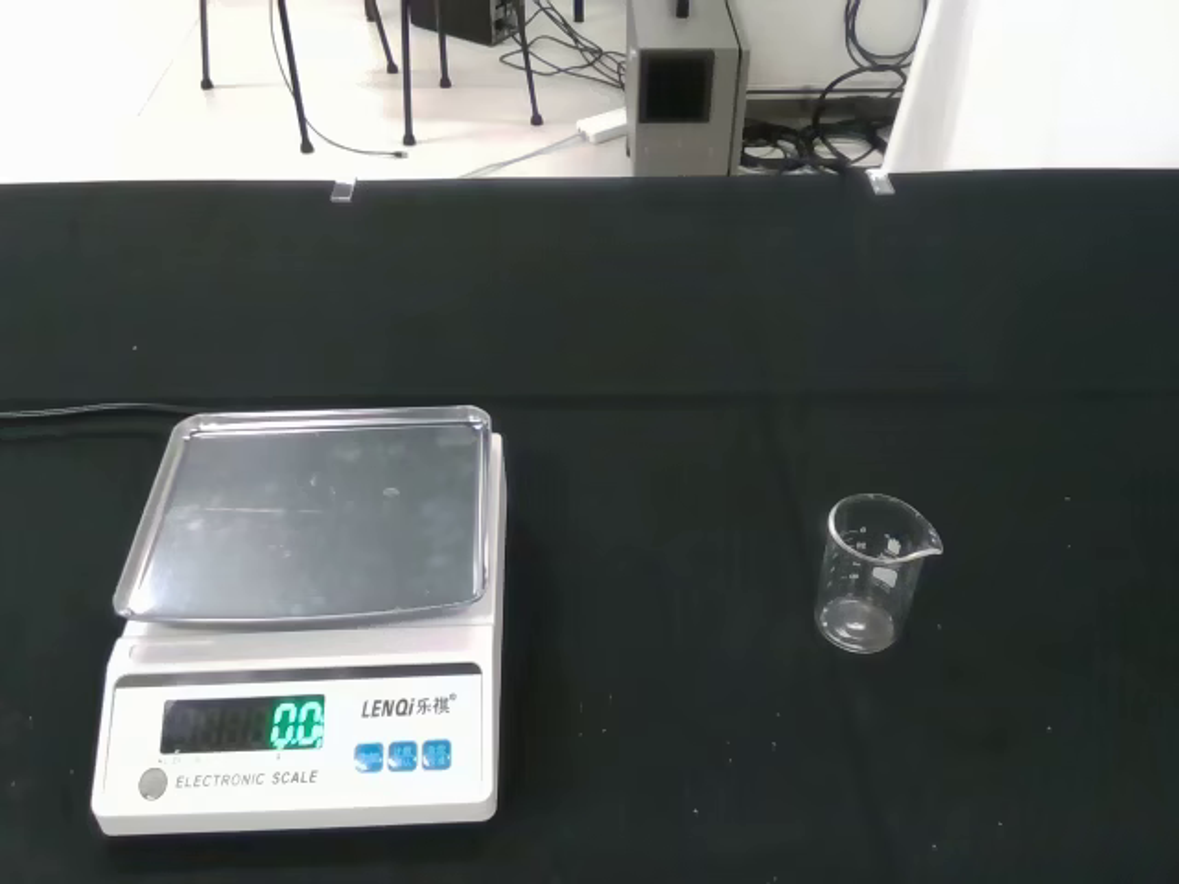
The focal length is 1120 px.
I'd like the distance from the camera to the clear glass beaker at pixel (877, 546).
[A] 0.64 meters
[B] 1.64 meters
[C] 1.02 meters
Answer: [A] 0.64 meters
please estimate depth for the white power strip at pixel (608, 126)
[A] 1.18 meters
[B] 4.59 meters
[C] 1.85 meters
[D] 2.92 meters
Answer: [D] 2.92 meters
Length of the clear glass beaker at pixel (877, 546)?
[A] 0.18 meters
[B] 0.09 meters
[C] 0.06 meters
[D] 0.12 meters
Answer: [B] 0.09 meters
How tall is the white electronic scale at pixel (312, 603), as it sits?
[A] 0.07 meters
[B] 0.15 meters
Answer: [A] 0.07 meters
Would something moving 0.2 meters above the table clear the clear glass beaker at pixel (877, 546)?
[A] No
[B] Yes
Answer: [B] Yes
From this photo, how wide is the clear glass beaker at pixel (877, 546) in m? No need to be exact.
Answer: 0.05 meters
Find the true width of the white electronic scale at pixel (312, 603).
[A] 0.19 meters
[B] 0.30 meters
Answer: [A] 0.19 meters
